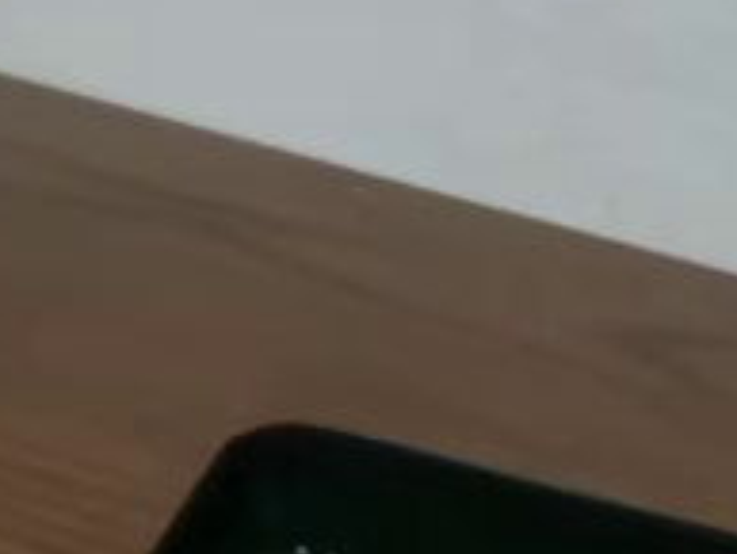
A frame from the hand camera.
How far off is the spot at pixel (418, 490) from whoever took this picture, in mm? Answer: 354
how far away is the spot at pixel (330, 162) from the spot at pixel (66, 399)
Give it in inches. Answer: 9.8
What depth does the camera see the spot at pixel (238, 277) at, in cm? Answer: 52.2
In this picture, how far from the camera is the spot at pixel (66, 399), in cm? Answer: 42.8
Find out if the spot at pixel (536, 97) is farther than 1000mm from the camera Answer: no
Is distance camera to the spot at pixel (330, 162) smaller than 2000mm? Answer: yes
